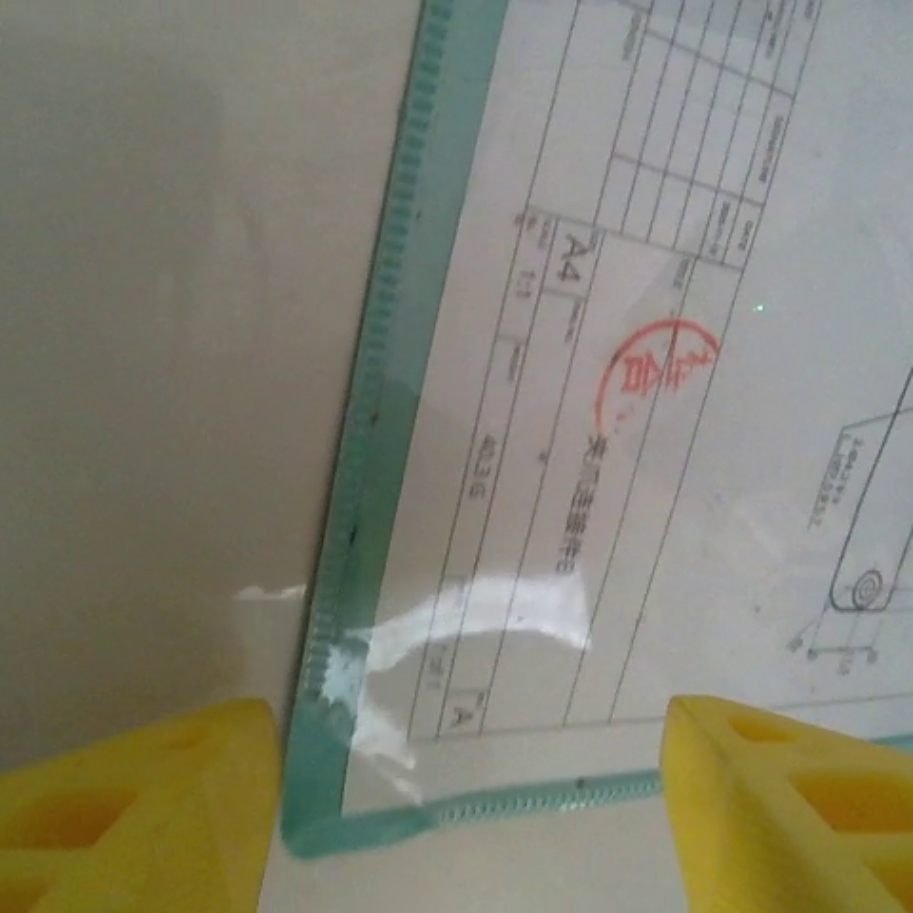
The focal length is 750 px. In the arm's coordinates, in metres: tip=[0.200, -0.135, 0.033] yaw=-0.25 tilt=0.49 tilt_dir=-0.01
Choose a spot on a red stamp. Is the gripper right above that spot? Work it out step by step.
Red stamp: at (668, 368)
Where the gripper would land: (409, 656)
Gap right in the picture ≈ 0.044 m
Gap up in the picture ≈ 0.039 m
Picture right, in the arm's axes = (cos(yaw), sin(yaw)) = (cos(-0.25), sin(-0.25)) = (0.969, -0.247)
Picture up, in the arm's axes = (-sin(yaw), cos(yaw)) = (0.247, 0.969)
Move = gap right × picture right + gap up × picture up = 0.044 × (0.969, -0.247) + 0.039 × (0.247, 0.969) = (0.052, 0.027) m
New position = tip + move = (0.200, -0.135) + (0.052, 0.027) = (0.252, -0.108) m
Distance to move = √(0.052² + 0.027²) = 0.059 m
Lined up (within 0.02 m)? 0.059 ≥ 0.02, so no
